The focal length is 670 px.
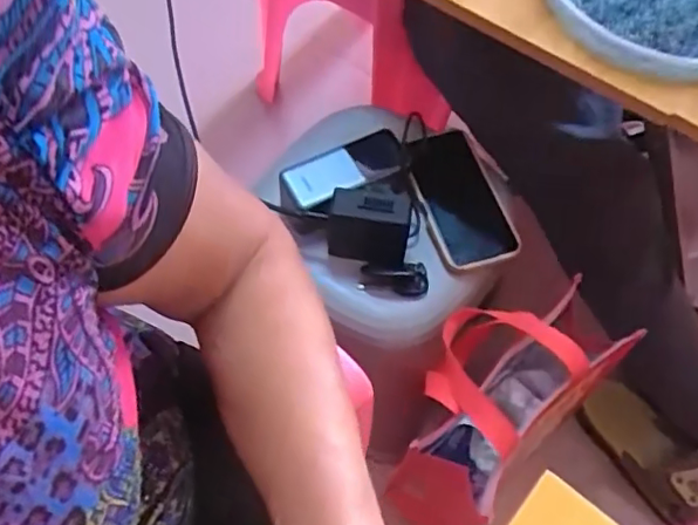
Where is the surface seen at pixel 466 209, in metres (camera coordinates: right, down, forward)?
(0.124, -0.056, 0.710)

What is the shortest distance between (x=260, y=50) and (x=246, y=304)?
0.863 m

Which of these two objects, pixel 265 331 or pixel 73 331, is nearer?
pixel 73 331

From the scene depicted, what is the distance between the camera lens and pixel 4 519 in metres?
0.235

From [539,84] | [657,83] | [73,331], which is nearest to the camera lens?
[73,331]

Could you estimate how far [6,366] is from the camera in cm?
22.8

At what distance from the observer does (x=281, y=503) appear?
0.303 meters

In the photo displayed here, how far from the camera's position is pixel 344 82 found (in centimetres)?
124.4

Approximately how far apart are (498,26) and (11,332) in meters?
0.445

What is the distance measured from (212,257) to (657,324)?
2.202ft

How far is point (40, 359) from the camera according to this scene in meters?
0.239

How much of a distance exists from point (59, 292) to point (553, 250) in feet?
2.331

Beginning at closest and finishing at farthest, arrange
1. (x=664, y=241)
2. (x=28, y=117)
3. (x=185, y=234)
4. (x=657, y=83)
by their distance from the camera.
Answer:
(x=28, y=117) < (x=185, y=234) < (x=657, y=83) < (x=664, y=241)

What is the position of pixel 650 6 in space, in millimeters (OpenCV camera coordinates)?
(227, -193, 506)

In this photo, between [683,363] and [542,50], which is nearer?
[542,50]

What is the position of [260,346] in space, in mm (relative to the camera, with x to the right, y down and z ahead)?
(-43, 41, 327)

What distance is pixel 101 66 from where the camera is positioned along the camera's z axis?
0.246 meters

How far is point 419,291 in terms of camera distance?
0.648m

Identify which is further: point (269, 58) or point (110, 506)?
point (269, 58)

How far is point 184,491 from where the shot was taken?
411mm

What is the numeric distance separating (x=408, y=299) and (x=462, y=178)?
15.3 cm

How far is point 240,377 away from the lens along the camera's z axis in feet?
1.088
